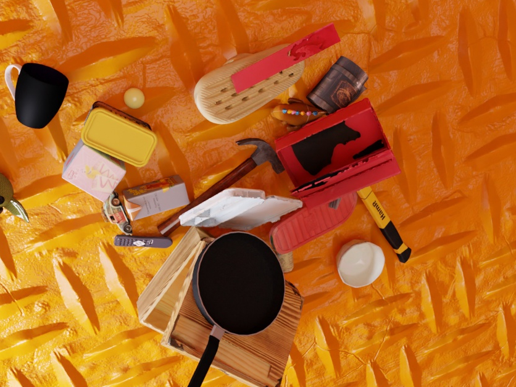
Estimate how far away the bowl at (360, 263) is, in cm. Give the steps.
Edge pixels: (336, 263), (384, 263)
Actual span ≈ 11.4 cm
Apparent span = 384 − 336 = 48 px
Focal length ≈ 570 px
Distance = focal length × actual span ÷ apparent span = 570 × 11.4 ÷ 48 = 135.4 cm
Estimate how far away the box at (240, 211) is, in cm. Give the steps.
Edge pixels: (179, 219), (301, 202)
Actual span ≈ 25.0 cm
Apparent span = √((301 − 179)² + (219 − 202)²) = 123 px
Distance = focal length × actual span ÷ apparent span = 570 × 25.0 ÷ 123 = 115.9 cm
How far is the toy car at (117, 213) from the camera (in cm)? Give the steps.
Edge pixels: (108, 195), (130, 235)
Actual span ≈ 9.3 cm
Apparent span = √((130 − 108)² + (235 − 195)²) = 46 px
Distance = focal length × actual span ÷ apparent span = 570 × 9.3 ÷ 46 = 115.2 cm
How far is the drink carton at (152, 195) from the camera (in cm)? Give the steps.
Edge pixels: (124, 205), (186, 189)
Actual span ≈ 13.1 cm
Apparent span = √((186 − 124)² + (205 − 189)²) = 64 px
Distance = focal length × actual span ÷ apparent span = 570 × 13.1 ÷ 64 = 116.7 cm
